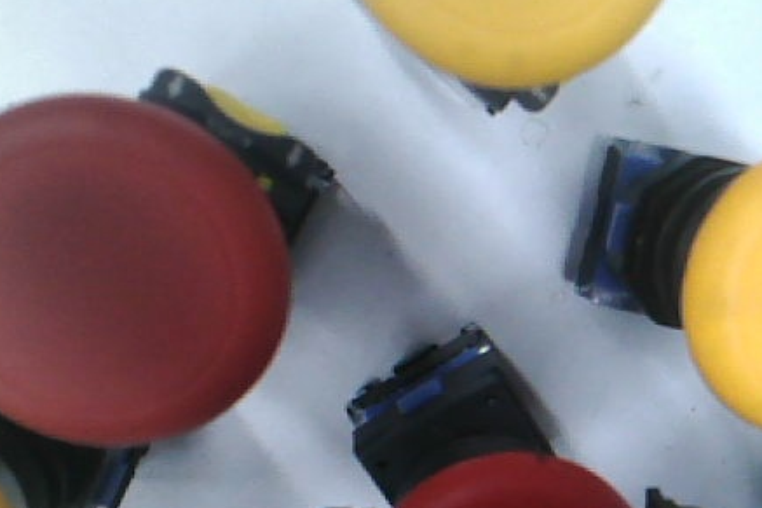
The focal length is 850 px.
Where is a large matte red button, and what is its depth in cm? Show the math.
Position in the image: (117, 273)
Endpoints: (117, 100), (117, 444)
Size in pixels = 444 - 100 = 344 px
True size ≈ 3.7 cm
Depth = focal length · true size / size in pixels = 850 · 3.7 / 344 = 9.1 cm
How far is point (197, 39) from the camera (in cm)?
15.5
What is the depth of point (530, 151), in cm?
16.8
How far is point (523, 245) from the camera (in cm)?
17.3
